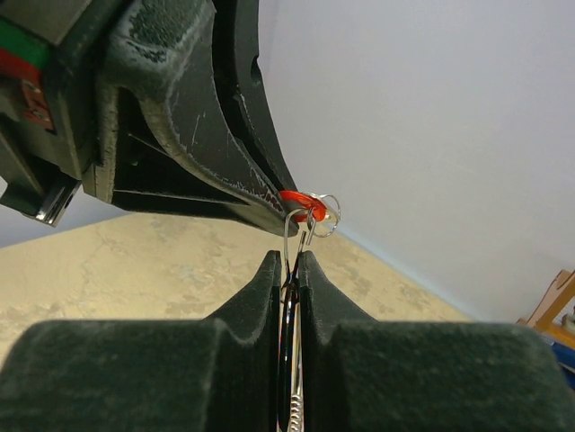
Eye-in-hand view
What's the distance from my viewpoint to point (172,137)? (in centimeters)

About 7.2 centimeters.

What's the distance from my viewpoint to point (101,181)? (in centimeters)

About 10.8 centimeters.

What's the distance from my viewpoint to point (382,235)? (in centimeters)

About 77.0 centimeters.

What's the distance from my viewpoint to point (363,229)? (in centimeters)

About 80.1 centimeters.

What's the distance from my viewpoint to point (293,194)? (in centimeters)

About 13.8 centimeters.

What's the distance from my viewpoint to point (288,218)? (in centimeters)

About 14.7 centimeters.

